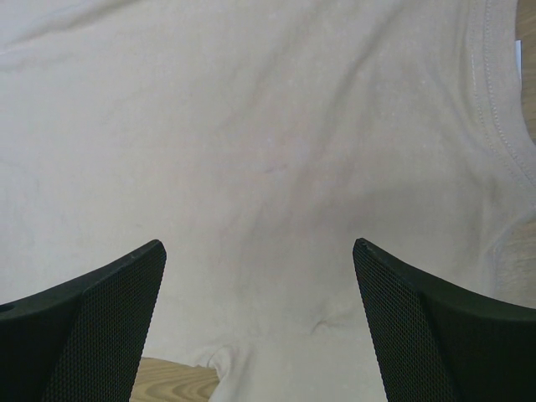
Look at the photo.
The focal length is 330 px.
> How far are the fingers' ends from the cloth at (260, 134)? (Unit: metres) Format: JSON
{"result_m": 0.135}
